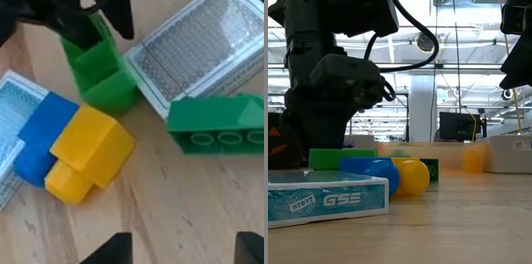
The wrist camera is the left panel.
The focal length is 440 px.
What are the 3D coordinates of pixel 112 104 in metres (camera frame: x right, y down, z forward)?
(-0.012, -0.017, 0.282)

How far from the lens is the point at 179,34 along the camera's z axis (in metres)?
0.29

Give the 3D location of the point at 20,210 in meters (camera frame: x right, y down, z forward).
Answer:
(-0.077, 0.055, 0.300)

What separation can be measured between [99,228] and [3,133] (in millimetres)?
105

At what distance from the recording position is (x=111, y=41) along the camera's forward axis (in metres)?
0.27

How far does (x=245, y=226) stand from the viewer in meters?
0.23

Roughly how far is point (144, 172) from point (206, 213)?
0.05 m

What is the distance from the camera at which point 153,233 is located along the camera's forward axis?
0.25 metres

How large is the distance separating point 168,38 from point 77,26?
0.06 metres

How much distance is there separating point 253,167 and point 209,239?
0.155 feet

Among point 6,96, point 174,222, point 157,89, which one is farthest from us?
point 6,96

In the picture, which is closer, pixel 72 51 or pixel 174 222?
pixel 174 222

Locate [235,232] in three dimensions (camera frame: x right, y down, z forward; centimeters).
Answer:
(5.5, 5.4, 22.8)

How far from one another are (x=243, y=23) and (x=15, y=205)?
0.629 feet

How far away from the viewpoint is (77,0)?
253 millimetres

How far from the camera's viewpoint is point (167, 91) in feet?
0.88

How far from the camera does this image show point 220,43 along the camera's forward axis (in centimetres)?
27.0

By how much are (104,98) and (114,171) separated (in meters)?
0.05

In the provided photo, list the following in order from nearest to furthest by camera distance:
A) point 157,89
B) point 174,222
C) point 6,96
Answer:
point 174,222 < point 157,89 < point 6,96

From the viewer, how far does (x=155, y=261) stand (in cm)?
24.0

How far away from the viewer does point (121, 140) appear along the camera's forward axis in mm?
269

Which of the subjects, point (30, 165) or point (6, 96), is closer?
point (30, 165)

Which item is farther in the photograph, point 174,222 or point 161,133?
point 161,133
